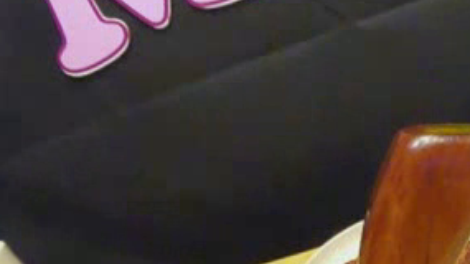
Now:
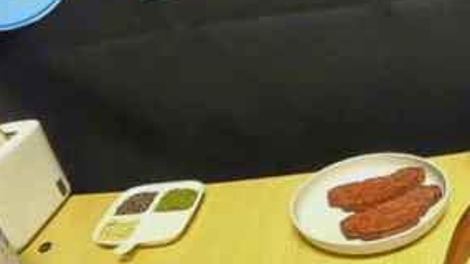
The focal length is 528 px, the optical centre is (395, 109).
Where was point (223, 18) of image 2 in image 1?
[169, 86]
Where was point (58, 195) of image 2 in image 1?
out of view
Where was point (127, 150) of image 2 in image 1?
[114, 255]
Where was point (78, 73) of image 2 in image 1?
[36, 179]
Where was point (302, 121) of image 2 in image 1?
[294, 185]
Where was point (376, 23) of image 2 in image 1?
[348, 50]
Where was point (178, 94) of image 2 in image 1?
[145, 181]
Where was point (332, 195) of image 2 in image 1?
out of view
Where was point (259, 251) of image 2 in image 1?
out of view
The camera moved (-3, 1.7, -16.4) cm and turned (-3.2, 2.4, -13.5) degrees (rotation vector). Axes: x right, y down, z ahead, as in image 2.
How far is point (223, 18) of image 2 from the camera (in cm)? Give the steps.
Same point in image 1: (169, 86)
Lens distortion: too large to triangulate
Estimated depth ≈ 77.5 cm
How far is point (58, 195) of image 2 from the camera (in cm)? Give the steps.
Same point in image 1: out of view, so can't triangulate
Estimated depth ≈ 77.2 cm
